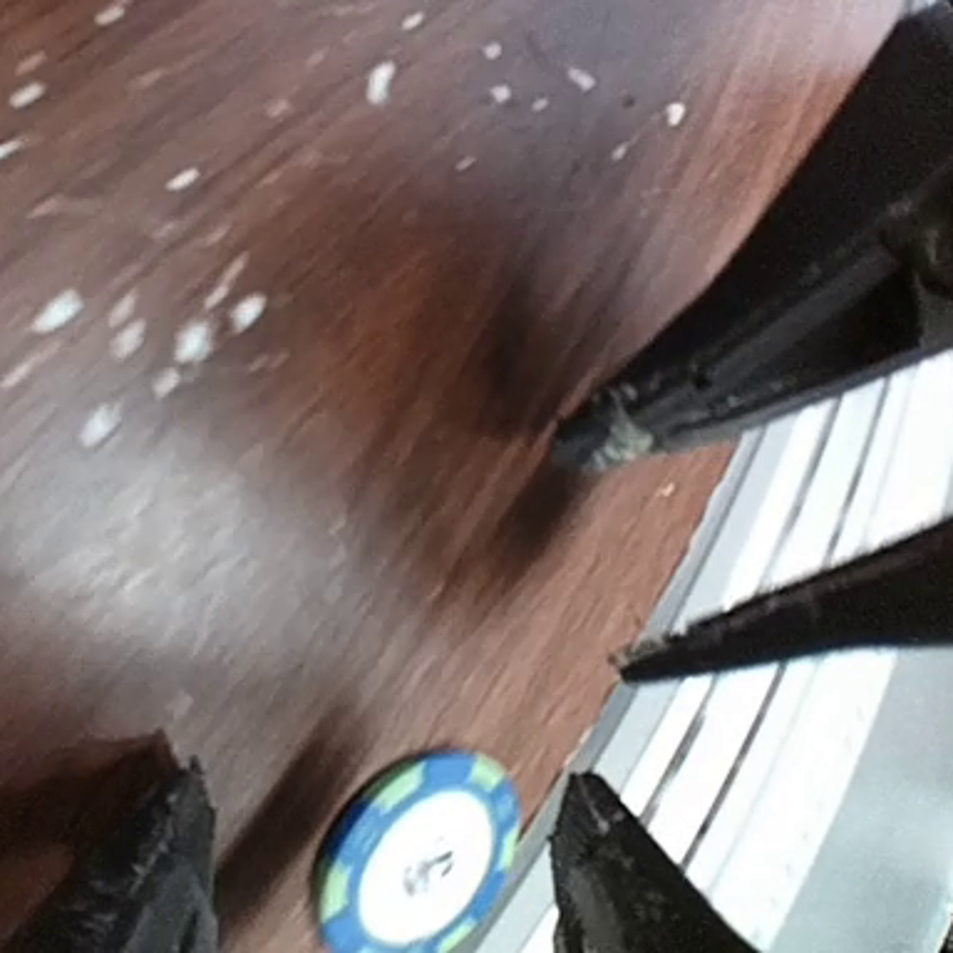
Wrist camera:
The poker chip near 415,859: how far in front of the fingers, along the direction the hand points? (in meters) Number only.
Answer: 0.01
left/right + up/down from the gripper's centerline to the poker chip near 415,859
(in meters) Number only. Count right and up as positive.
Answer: (+0.01, -0.03)
